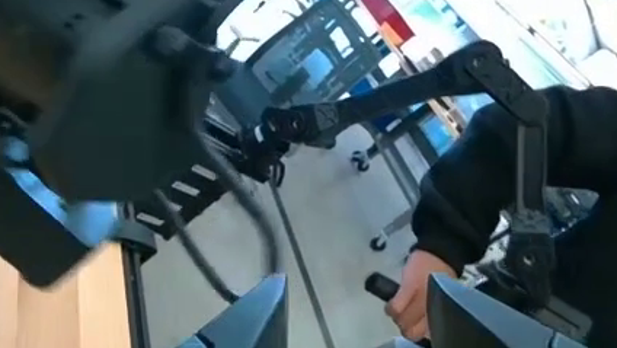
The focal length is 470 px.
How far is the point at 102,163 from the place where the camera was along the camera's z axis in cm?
14.9

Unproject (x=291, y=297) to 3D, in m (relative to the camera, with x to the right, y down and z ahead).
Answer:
(-0.084, 0.625, 2.342)

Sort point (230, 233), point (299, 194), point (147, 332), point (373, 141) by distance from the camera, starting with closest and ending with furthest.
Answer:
point (147, 332) → point (230, 233) → point (299, 194) → point (373, 141)

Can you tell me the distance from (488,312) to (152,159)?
0.123 meters

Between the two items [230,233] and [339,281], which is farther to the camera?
[339,281]

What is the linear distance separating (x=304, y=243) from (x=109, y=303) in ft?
8.044

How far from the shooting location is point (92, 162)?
14.6 centimetres

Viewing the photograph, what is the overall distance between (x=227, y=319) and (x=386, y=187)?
14.776ft

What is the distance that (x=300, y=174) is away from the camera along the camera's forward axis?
11.553 ft

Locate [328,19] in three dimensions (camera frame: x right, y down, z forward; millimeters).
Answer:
(130, -1007, 3169)

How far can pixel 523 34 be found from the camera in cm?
470.8

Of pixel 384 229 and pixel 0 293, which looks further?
pixel 384 229

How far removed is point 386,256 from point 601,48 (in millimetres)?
2956

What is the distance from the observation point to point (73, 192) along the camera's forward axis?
0.148 m

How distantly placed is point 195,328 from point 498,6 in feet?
14.415

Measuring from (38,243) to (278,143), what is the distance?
1.855 feet

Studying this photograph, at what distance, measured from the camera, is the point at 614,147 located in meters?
0.473

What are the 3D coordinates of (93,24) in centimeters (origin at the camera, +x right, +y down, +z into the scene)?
(-6.2, -4.3, 13.9)

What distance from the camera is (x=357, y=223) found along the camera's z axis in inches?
146.64

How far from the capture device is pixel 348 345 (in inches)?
95.88

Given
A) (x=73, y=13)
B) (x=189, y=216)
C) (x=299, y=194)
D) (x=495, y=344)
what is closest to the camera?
(x=495, y=344)

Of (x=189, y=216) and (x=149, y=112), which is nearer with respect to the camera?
(x=149, y=112)

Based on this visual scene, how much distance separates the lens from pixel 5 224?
20.4 cm
